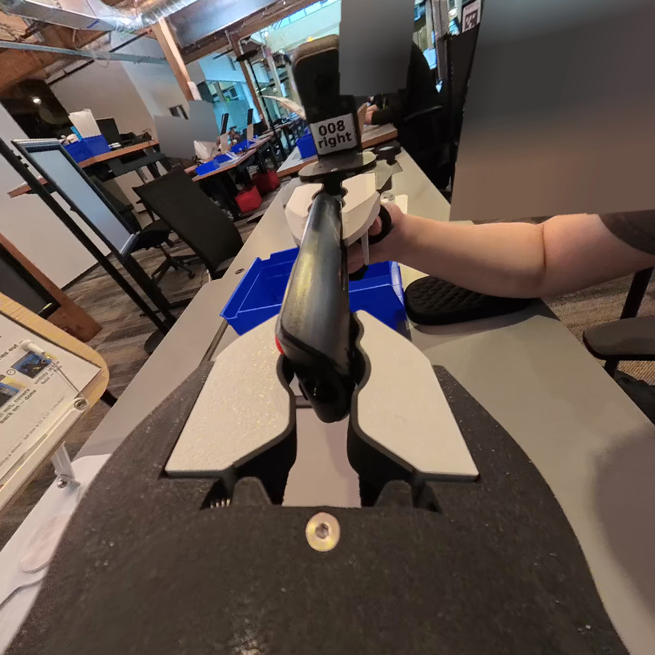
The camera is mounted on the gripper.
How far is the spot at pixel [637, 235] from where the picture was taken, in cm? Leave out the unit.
29.5
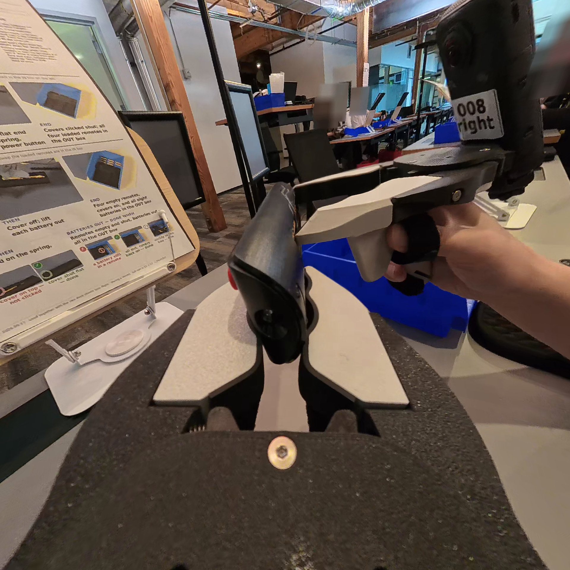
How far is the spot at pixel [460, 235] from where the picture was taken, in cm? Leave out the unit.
16.4
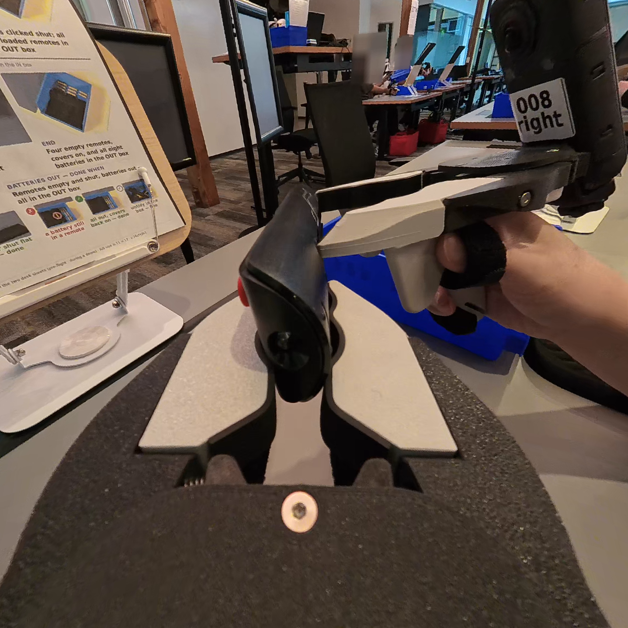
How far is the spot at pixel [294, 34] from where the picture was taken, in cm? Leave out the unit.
184.0
